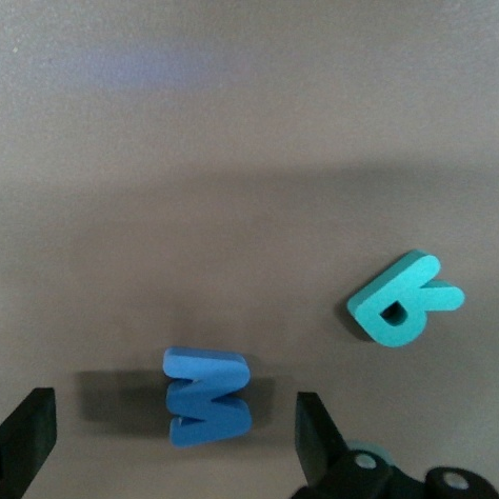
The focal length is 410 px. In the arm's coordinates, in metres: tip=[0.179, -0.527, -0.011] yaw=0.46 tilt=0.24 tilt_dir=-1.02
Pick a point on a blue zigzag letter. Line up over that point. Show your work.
Blue zigzag letter: pixel (210, 416)
Going straight down, the gripper lands at: (176, 411)
Error right in the picture: about 0.014 m
Error up in the picture: about 0.005 m
Picture right, in the arm's axes = (cos(yaw), sin(yaw)) = (cos(0.46), sin(0.46)) = (0.896, 0.444)
Picture up, in the arm's axes = (-sin(yaw), cos(yaw)) = (-0.444, 0.896)
Move = error right * picture right + error up * picture up = 0.014 * (0.896, 0.444) + 0.005 * (-0.444, 0.896) = (0.010, 0.011) m
Target = tip + move = (0.179, -0.527) + (0.010, 0.011) = (0.189, -0.516) m
Length of the move = sqrt(0.010^2 + 0.011^2) = 0.015 m
Already lined up (within 0.02 m)? 0.015 < 0.02, so yes
